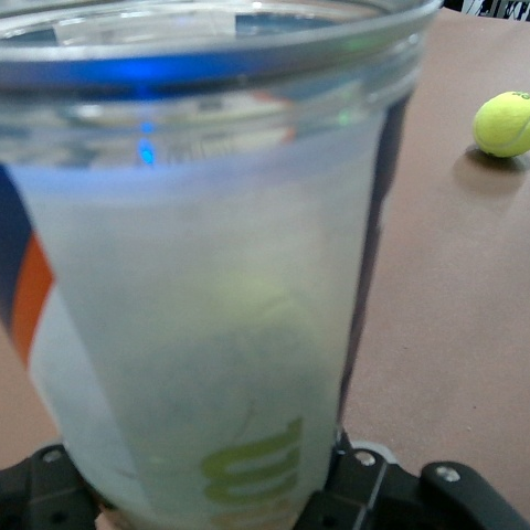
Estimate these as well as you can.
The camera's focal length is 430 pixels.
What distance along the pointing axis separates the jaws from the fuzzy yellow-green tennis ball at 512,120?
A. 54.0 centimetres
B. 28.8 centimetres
B. 28.8 centimetres
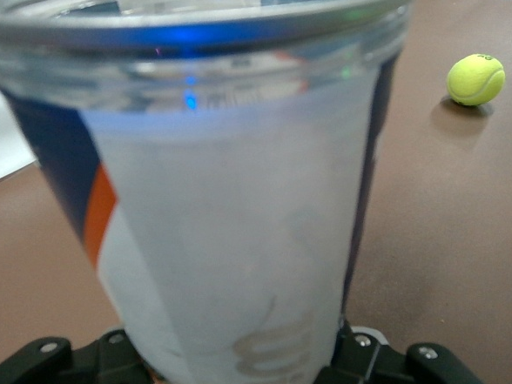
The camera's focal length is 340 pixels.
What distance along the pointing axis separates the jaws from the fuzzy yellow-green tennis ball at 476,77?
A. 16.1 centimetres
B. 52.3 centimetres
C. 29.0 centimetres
C. 29.0 centimetres
